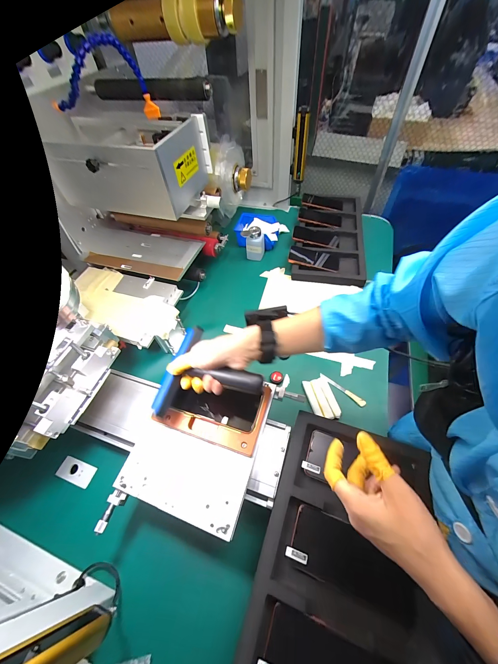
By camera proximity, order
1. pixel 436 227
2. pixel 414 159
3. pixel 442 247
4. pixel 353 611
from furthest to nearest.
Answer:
pixel 436 227 > pixel 414 159 > pixel 353 611 > pixel 442 247

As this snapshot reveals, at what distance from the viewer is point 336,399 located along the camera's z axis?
1.798 ft

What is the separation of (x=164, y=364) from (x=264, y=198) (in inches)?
29.20

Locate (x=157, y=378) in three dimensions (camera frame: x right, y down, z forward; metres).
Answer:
(-0.223, 0.114, 0.607)

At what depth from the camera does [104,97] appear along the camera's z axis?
0.584 metres

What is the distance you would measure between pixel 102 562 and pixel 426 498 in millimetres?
521

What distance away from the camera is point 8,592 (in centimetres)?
34.3

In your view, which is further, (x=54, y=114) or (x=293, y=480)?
(x=54, y=114)

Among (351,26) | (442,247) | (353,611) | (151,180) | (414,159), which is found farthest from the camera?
(414,159)

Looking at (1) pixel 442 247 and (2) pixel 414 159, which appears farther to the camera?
(2) pixel 414 159

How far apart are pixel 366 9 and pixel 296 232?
61.8 centimetres

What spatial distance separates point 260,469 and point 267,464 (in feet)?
0.044

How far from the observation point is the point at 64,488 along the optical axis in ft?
1.586

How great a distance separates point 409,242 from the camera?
1.274m

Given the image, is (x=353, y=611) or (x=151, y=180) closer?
(x=353, y=611)

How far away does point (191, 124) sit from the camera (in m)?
0.521

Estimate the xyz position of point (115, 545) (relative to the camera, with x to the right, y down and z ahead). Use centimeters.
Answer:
(-22.8, 36.6, 42.7)

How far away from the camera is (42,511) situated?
461 mm

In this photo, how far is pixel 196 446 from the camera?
0.411m

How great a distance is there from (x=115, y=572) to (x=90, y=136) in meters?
0.885

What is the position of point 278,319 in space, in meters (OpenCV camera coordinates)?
(0.043, -0.018, 0.368)

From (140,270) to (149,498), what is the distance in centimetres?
50.5

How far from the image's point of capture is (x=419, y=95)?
909 mm
